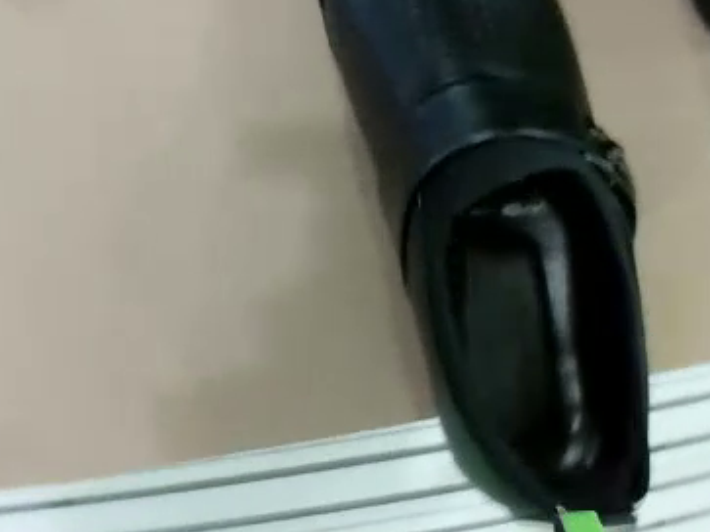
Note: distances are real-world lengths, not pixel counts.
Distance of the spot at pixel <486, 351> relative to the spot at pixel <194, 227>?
Approximately 12.4 centimetres.

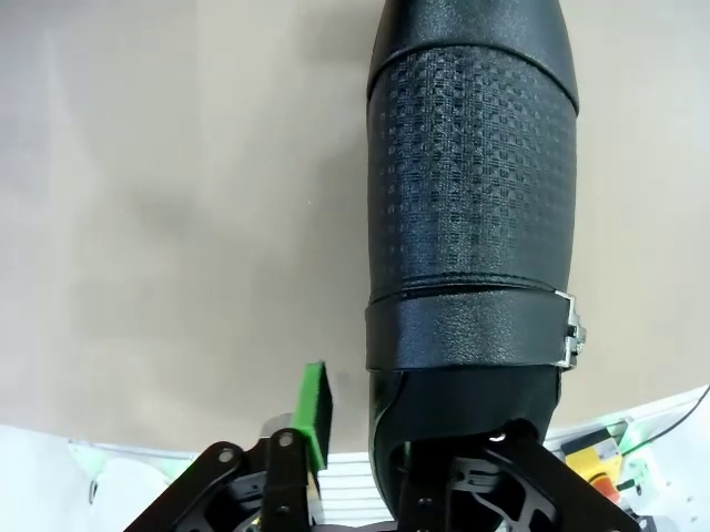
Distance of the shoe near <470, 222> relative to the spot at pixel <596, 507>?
Approximately 8.0 centimetres.

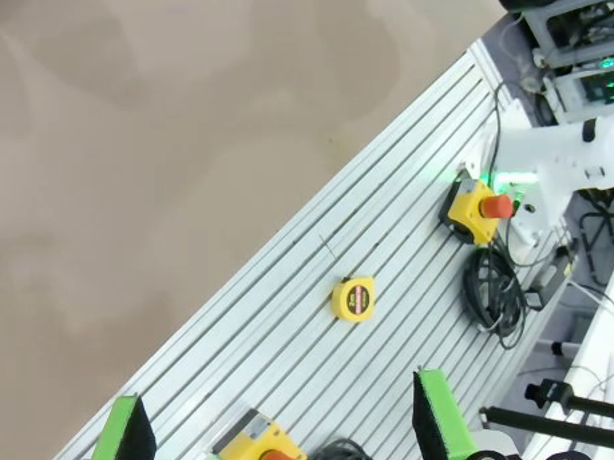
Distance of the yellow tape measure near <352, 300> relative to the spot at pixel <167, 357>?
Approximately 24.8 centimetres.

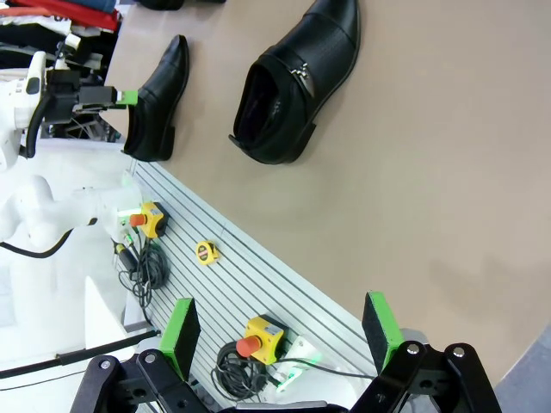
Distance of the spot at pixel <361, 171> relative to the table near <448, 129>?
Approximately 12.1 centimetres.

